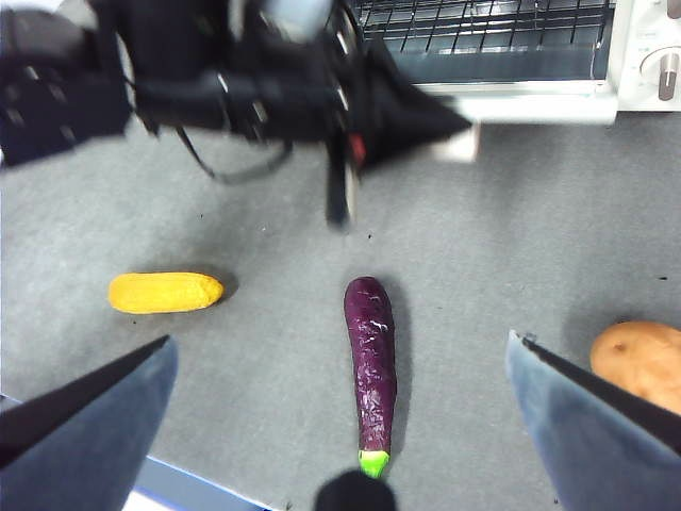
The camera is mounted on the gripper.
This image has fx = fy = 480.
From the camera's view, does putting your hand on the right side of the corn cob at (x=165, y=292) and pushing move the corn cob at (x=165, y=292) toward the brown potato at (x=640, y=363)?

no

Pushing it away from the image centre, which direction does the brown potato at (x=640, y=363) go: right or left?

right

